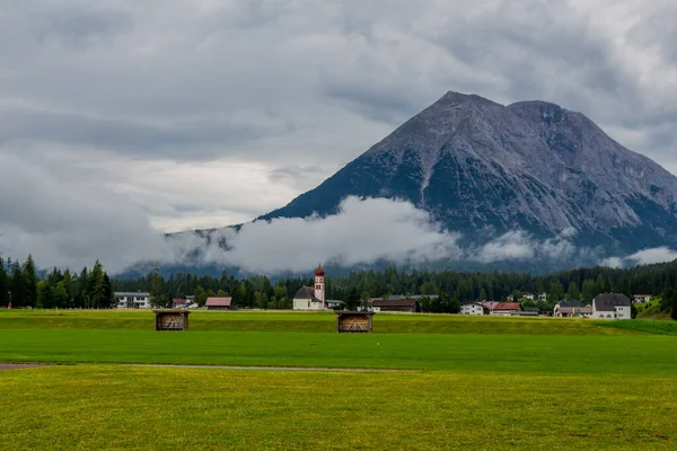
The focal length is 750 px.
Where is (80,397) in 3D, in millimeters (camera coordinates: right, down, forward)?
(-10885, 7265, 31734)

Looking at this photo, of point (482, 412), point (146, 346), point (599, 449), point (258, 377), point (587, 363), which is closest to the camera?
point (599, 449)

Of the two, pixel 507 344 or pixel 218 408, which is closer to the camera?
pixel 218 408

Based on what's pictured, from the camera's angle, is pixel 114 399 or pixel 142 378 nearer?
pixel 114 399

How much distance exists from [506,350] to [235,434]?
157 feet

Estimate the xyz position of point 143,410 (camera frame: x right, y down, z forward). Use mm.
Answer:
(-7356, 7015, 28406)

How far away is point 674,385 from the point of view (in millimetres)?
37469

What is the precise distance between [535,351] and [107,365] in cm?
3788

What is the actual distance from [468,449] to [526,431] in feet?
11.5

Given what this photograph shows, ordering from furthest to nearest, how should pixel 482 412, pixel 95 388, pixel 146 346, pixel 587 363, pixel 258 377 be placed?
pixel 146 346 > pixel 587 363 > pixel 258 377 > pixel 95 388 > pixel 482 412

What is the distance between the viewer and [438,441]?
23.4m

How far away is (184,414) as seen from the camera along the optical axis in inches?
1096

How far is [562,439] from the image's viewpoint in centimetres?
2383

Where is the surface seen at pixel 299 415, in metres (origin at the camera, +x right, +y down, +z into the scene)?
(-1.43, 7.00, 27.69)

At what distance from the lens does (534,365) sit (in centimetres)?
5125

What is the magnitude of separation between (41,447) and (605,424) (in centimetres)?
1857

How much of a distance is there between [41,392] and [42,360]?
22.8 meters

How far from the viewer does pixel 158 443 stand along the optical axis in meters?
23.0

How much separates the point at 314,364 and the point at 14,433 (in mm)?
28892

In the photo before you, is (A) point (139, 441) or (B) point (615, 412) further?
(B) point (615, 412)

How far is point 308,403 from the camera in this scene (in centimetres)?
3058

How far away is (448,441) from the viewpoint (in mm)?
23438

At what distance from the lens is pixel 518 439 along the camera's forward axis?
23891mm
